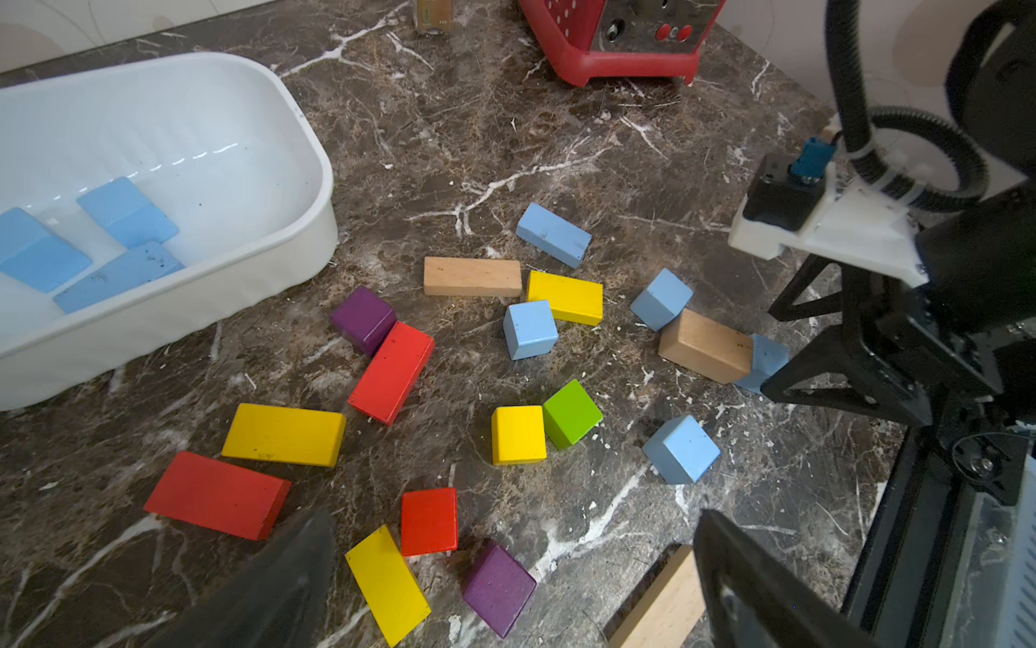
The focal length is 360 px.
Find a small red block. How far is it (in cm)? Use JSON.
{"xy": [428, 518], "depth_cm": 19.7}
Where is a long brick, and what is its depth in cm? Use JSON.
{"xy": [551, 236], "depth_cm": 30.6}
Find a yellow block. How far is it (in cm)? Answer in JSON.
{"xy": [386, 585], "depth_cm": 19.5}
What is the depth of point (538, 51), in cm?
42.8
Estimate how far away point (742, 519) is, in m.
0.256
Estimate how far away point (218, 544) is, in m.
0.200
